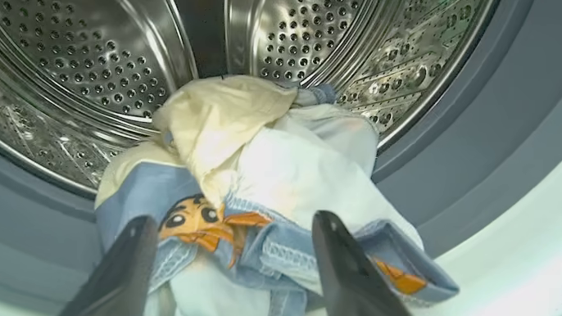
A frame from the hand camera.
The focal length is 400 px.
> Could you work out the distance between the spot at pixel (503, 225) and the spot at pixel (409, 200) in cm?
4.5
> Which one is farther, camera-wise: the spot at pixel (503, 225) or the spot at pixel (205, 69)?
spot at pixel (205, 69)
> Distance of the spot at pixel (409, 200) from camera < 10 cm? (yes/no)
No
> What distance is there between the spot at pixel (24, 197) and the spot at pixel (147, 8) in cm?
31.0
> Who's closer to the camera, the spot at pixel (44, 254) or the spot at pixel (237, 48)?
spot at pixel (44, 254)
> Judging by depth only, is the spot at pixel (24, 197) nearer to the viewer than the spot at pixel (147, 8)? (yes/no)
Yes
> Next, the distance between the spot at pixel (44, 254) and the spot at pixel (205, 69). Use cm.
35.5
